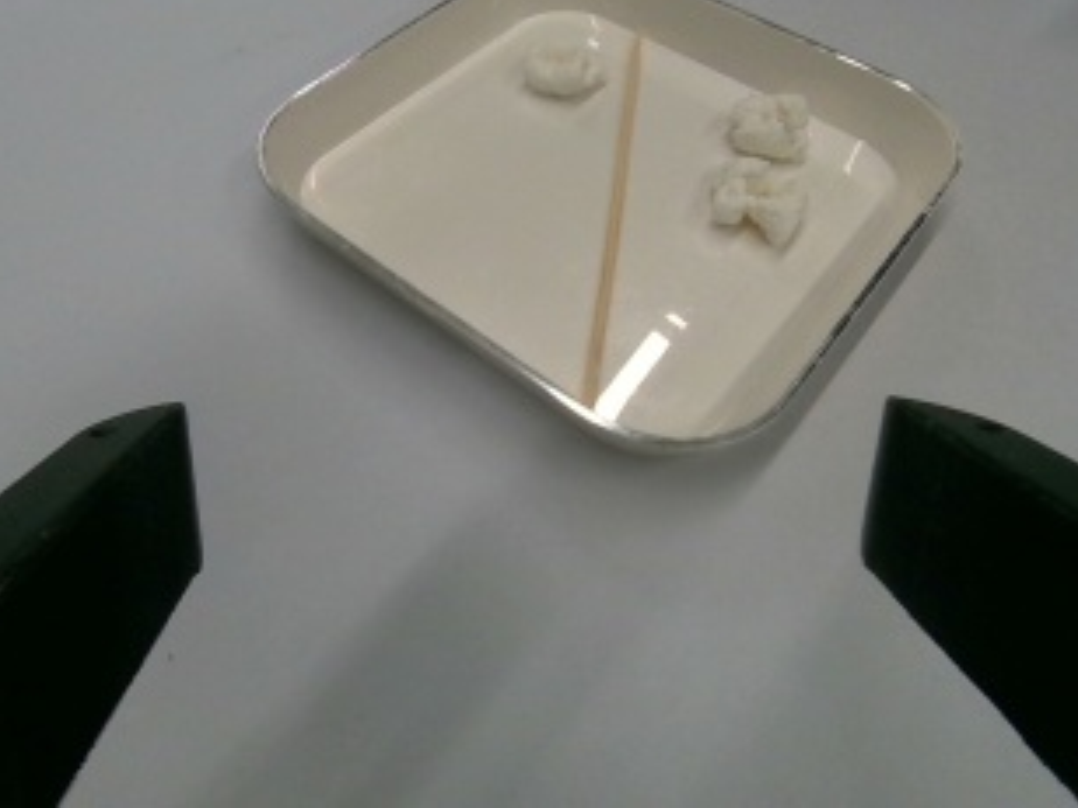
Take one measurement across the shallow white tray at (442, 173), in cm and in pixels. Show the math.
Actual span ≈ 15.1 cm
Opposite edges: (417, 22), (843, 324)
Apparent span = √((843 − 417)² + (324 − 22)²) = 522 px
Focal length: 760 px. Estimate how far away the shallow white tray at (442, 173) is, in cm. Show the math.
Depth = focal length × actual span / apparent span = 760 × 15.1 / 522 = 22.0 cm
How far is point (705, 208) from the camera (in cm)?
21.2
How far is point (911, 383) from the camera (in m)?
0.184
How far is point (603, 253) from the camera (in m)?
0.202
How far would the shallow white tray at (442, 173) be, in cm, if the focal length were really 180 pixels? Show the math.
Depth = focal length × actual span / apparent span = 180 × 15.1 / 522 = 5.2 cm
